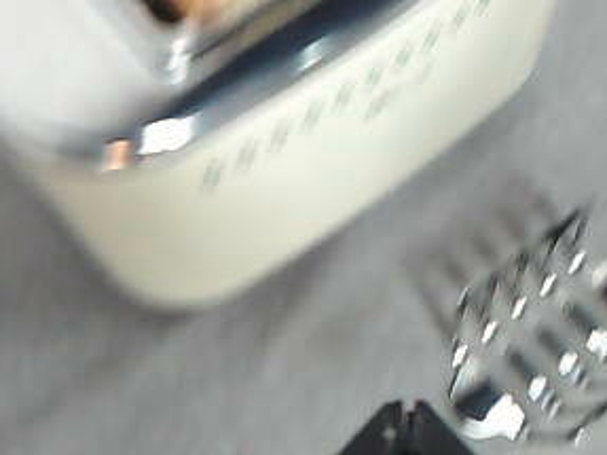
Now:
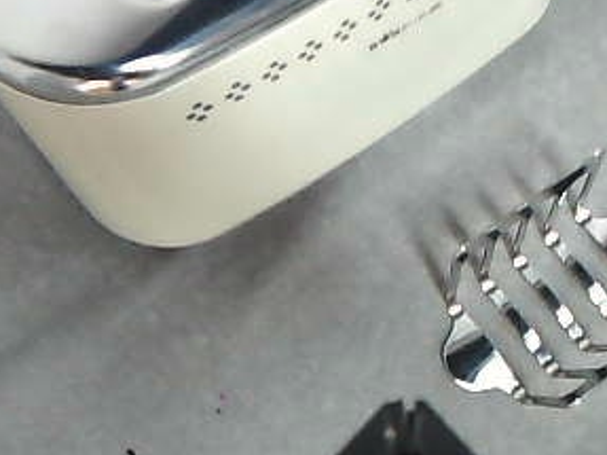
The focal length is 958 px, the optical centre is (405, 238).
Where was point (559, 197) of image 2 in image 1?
[553, 245]
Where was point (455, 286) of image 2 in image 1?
[459, 333]
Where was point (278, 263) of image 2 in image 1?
[288, 318]
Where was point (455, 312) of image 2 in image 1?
[460, 357]
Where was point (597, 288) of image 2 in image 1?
[595, 330]
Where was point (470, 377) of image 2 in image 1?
[477, 416]
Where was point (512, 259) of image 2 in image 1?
[512, 305]
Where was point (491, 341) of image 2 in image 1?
[496, 384]
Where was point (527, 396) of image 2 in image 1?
[533, 434]
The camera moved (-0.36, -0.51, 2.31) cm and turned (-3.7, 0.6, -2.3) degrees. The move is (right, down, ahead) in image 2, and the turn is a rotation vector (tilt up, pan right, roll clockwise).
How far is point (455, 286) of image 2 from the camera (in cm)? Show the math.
Match in image 1: (459, 333)
Lens distortion: small
Without the rotation = (459, 333) rotated by (3.7, -0.6, 2.3) degrees = (446, 273)
Shift in y = 273 - 286 = -13 px
Pixels from centre = 273 - 238 = 35 px
Depth = (focal length · move down - pixels from centre · move ahead) / shift = (958 · (-0.51) - 35 · 2.31) / (-13) = (-488.58 - 80.85) / (-13) = -569.43 / (-13) = 43.8 cm
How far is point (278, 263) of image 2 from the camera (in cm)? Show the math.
Match in image 1: (288, 318)
Lens distortion: small
Without the rotation = (288, 318) rotated by (3.7, -0.6, 2.3) degrees = (276, 251)
Shift in y = 251 - 263 = -12 px
Pixels from centre = 251 - 238 = 13 px
Depth = (focal length · move down - pixels from centre · move ahead) / shift = (958 · (-0.51) - 13 · 2.31) / (-12) = (-488.58 - 30.03) / (-12) = -518.61 / (-12) = 43.2 cm
